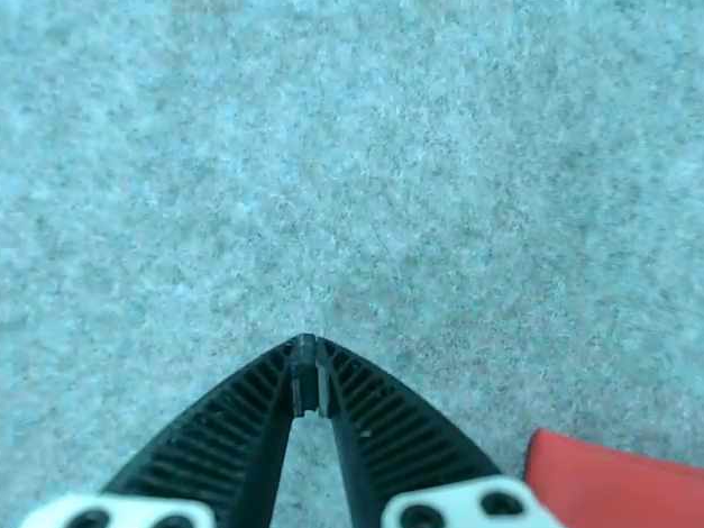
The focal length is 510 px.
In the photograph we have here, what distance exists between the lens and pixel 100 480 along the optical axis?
0.476ft

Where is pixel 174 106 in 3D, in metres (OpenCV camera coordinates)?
(-0.051, -0.045, 0.147)

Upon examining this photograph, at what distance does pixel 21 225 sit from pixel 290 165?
77mm

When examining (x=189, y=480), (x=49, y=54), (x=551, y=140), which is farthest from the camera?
(x=551, y=140)

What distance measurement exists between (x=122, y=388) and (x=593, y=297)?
146 millimetres

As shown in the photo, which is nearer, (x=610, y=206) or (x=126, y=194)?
(x=126, y=194)

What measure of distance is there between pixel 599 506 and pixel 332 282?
9.7cm

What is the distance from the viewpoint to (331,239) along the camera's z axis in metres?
0.154

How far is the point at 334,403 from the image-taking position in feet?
0.358

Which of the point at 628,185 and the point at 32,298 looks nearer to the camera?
the point at 32,298

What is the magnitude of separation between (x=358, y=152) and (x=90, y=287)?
8.7 centimetres

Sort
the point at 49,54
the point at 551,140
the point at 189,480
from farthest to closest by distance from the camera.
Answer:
the point at 551,140, the point at 49,54, the point at 189,480

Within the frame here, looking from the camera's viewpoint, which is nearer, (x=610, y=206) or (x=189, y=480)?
(x=189, y=480)

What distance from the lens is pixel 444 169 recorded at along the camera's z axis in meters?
0.159

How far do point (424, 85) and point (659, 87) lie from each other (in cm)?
7.8

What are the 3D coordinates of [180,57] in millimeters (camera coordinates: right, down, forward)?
(-49, -59, 147)

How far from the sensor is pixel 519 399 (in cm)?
16.3

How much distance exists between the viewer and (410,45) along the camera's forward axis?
0.156 m

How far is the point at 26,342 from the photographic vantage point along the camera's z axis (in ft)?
0.466

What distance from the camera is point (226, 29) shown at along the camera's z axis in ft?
0.487

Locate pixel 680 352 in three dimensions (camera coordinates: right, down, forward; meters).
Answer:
(0.107, 0.029, 0.170)

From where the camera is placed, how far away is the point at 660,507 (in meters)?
0.144

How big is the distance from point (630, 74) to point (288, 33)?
10.9cm
